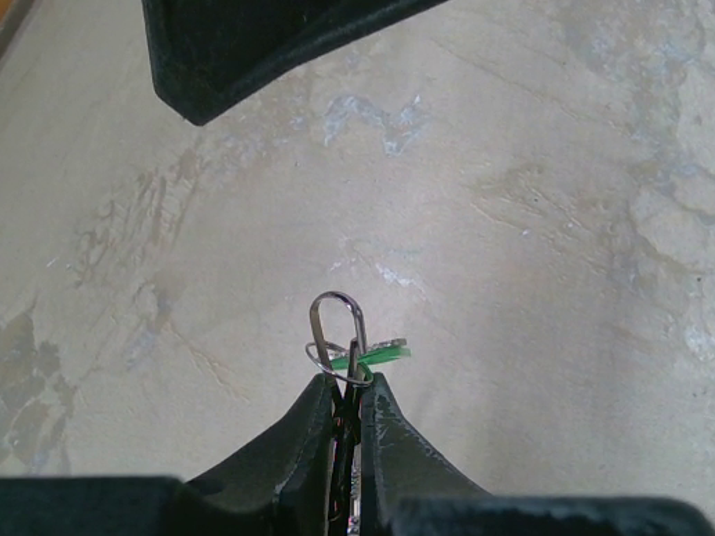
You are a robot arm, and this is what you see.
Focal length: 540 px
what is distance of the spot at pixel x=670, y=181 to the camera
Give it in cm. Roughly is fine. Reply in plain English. The spot at pixel x=670, y=181 appears at a camera distance of 24 cm.
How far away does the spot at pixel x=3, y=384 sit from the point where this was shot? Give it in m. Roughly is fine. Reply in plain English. The z-distance from the camera to the spot at pixel x=3, y=384 is 0.29 m.
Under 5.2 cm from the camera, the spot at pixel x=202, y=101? no
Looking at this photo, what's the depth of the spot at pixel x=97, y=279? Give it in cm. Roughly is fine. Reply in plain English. Measured from the camera, the spot at pixel x=97, y=279 is 30 cm away.
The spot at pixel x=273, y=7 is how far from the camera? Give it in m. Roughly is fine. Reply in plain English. From the viewpoint of this photo, the spot at pixel x=273, y=7 is 0.10 m away.
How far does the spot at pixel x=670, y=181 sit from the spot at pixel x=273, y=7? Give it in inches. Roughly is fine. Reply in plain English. The spot at pixel x=670, y=181 lies at a distance from the spot at pixel x=273, y=7 of about 8 in.
